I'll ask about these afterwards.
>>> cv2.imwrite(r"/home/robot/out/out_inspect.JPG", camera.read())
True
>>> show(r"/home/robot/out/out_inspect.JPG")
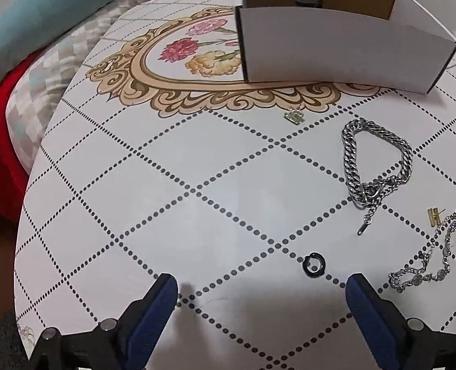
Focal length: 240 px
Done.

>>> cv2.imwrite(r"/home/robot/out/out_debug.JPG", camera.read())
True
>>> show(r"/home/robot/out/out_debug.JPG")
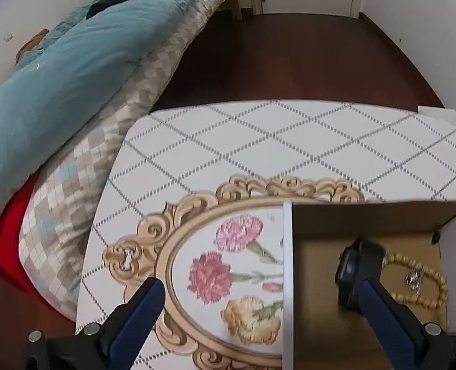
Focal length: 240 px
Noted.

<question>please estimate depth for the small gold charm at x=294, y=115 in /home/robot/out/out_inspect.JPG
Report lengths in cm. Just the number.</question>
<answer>15.7</answer>
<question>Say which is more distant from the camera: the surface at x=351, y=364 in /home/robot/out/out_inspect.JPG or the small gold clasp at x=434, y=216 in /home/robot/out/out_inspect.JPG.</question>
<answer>small gold clasp at x=434, y=216 in /home/robot/out/out_inspect.JPG</answer>
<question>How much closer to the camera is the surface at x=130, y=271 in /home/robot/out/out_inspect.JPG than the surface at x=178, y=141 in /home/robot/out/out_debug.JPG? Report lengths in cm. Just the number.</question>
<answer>17.2</answer>
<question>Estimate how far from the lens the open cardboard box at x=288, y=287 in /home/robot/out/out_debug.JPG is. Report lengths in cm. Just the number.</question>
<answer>12.4</answer>
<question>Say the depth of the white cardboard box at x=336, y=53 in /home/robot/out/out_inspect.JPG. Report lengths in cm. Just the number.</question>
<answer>14.0</answer>
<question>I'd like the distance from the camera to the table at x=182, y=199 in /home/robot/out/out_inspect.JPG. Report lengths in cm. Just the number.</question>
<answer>14.5</answer>
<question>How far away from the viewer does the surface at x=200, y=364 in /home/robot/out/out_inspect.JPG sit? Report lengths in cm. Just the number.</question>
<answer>10.3</answer>
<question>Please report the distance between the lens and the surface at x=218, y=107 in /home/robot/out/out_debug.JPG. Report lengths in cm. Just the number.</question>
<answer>32.4</answer>
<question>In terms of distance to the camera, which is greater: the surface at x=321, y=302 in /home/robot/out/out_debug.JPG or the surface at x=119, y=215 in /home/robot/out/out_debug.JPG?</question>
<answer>surface at x=119, y=215 in /home/robot/out/out_debug.JPG</answer>
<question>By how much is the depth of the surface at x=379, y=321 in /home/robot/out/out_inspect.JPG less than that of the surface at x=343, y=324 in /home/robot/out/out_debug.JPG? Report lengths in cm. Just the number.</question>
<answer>9.8</answer>
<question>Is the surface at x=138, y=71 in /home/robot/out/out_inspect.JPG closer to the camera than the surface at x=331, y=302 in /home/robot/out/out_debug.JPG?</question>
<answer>No</answer>
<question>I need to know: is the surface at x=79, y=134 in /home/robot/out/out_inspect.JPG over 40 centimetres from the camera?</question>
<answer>No</answer>
